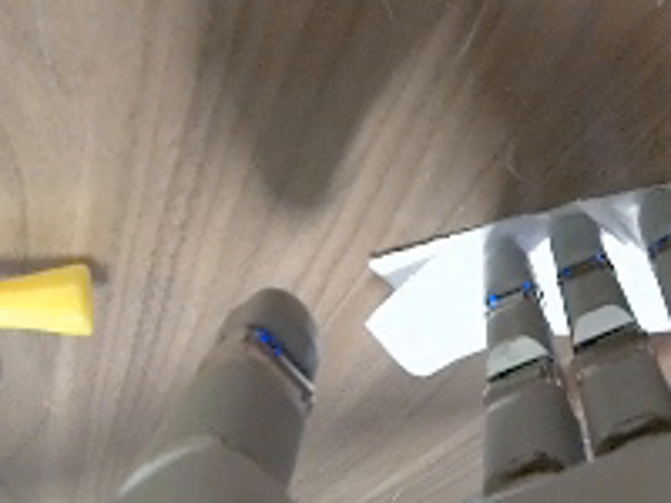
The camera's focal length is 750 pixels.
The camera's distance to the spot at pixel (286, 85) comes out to 111 millimeters.
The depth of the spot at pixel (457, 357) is 192 millimeters.
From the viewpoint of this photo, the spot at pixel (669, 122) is 116 millimeters away.
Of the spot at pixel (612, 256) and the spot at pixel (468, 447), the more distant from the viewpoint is the spot at pixel (468, 447).
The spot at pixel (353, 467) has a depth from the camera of 271 millimeters.
